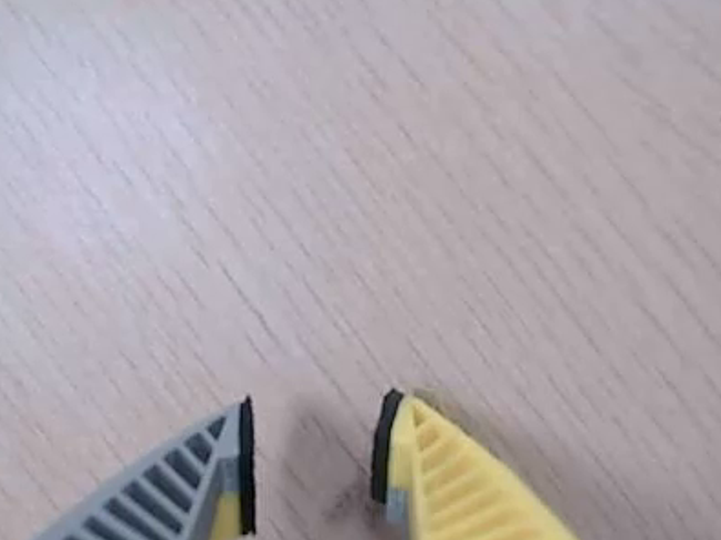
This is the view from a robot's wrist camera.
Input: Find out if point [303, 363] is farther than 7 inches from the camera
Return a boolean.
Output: False
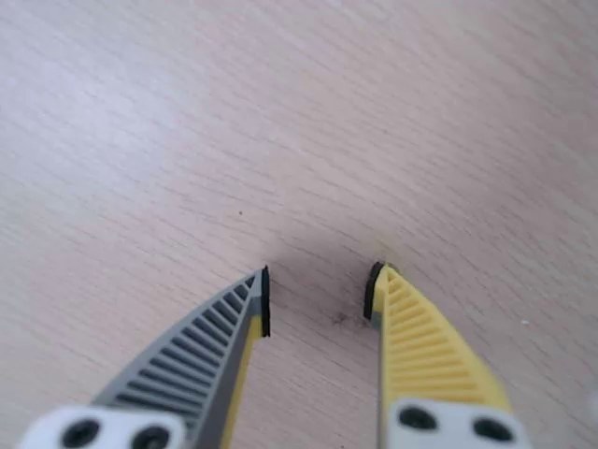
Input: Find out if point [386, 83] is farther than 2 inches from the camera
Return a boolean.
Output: True
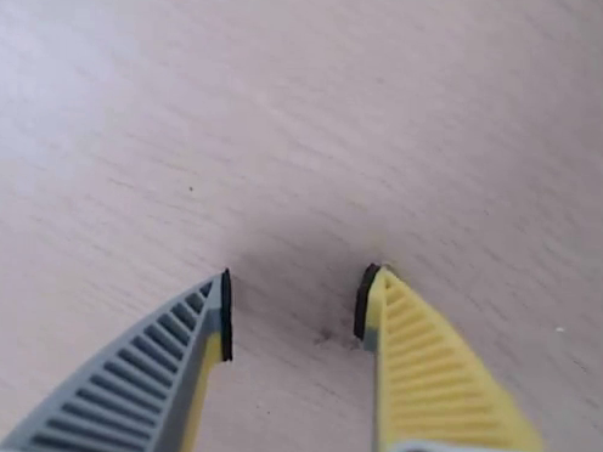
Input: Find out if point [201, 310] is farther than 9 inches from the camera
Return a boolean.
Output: False
